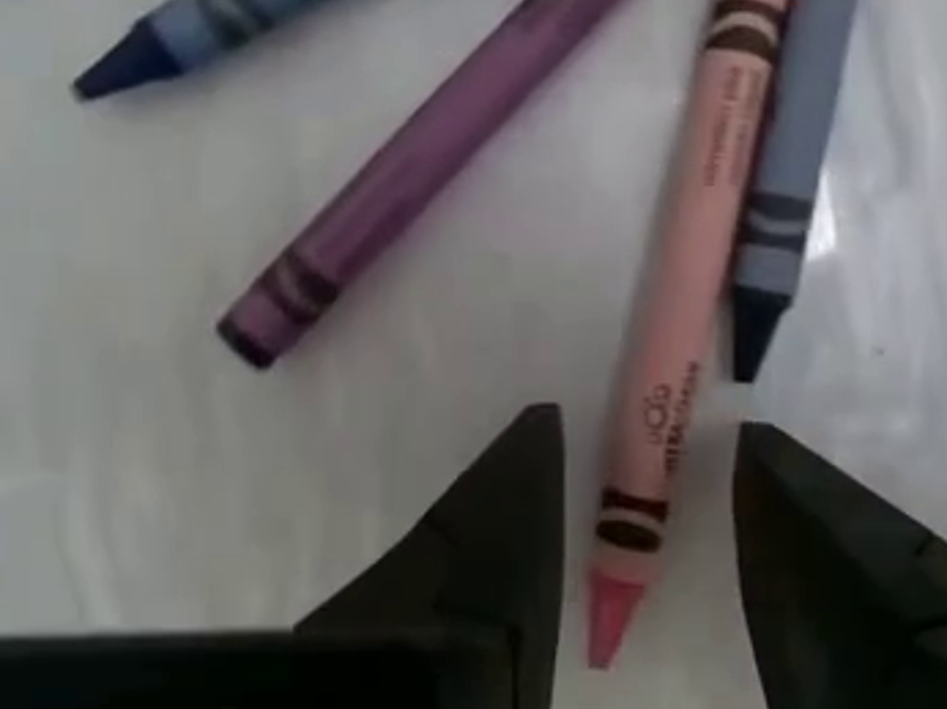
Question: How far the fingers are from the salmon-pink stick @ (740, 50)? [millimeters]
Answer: I estimate 50 millimeters.

